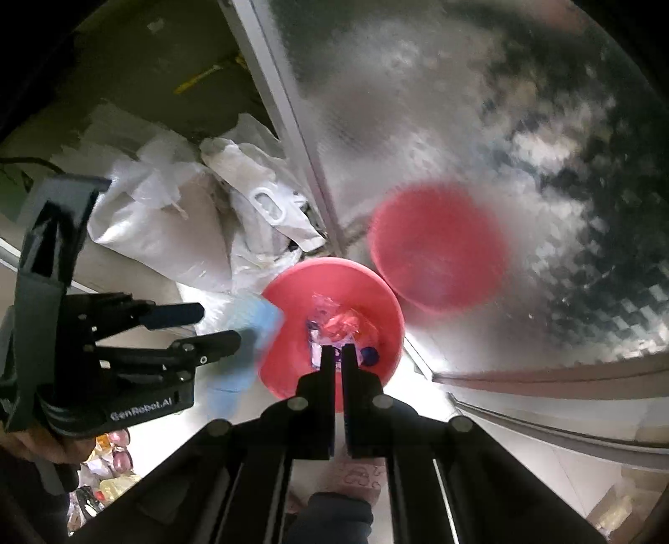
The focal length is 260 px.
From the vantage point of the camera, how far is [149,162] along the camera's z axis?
9.09 inches

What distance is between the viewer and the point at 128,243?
277 mm

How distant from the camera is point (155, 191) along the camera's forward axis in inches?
9.80

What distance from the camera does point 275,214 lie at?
0.418 meters

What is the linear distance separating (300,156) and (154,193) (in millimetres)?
197

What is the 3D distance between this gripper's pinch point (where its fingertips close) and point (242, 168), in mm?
328

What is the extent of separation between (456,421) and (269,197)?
16.04 inches

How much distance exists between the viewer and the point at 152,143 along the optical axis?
225mm

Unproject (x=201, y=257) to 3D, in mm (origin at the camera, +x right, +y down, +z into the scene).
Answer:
(-227, -48, 383)

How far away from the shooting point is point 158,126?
224mm

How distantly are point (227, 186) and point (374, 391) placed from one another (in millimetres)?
435

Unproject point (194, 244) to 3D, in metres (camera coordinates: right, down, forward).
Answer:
(-0.227, -0.067, 0.357)

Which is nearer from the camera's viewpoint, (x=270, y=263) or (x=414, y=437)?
(x=414, y=437)

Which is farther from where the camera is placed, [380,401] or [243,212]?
[243,212]

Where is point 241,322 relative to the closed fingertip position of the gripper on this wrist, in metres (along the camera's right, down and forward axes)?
(-0.061, -0.013, 0.022)

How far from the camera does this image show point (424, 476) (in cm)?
3.9

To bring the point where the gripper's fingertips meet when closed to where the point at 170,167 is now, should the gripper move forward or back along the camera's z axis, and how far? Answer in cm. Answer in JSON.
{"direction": "forward", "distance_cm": 12.6}

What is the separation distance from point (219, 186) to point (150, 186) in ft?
0.566

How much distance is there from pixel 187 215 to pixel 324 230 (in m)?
0.225

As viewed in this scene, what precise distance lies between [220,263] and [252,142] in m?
0.223

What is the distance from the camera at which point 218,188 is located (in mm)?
403

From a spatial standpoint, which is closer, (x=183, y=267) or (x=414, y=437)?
(x=414, y=437)

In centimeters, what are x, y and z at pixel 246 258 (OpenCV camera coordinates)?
(-17.8, -5.5, 47.6)

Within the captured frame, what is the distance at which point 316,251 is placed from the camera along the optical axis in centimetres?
50.4

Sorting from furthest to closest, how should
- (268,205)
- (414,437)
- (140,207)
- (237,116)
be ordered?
(268,205) → (237,116) → (140,207) → (414,437)

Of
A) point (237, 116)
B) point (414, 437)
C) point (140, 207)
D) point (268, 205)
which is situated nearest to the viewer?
point (414, 437)

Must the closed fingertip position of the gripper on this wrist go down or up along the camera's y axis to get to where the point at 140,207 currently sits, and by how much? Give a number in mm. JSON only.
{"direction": "up", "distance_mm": 139}
